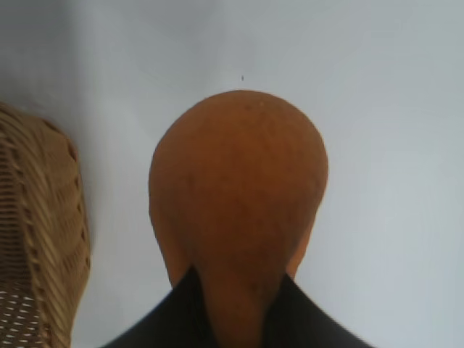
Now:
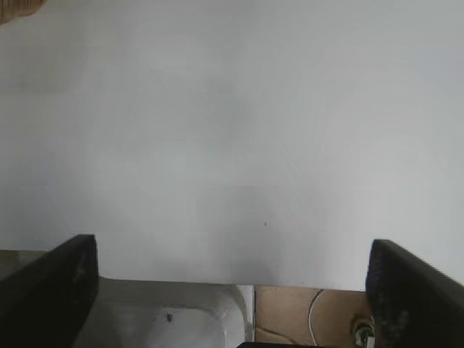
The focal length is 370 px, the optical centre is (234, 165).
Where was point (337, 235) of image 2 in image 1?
out of view
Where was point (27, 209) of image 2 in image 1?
out of view
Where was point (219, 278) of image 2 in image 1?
out of view
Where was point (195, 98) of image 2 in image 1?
out of view
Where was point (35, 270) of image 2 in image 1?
on the gripper
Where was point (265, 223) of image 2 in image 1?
out of view
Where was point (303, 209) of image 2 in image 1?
out of view
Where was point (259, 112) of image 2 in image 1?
out of view
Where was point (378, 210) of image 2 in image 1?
out of view
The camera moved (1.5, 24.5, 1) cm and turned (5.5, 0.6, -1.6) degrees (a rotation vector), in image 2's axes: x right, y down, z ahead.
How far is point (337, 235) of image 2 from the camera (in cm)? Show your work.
Match in image 1: out of view, so can't triangulate
Depth: about 29.0 cm
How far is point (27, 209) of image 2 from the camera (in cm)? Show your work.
Match in image 1: out of view, so can't triangulate
Depth: about 31.0 cm
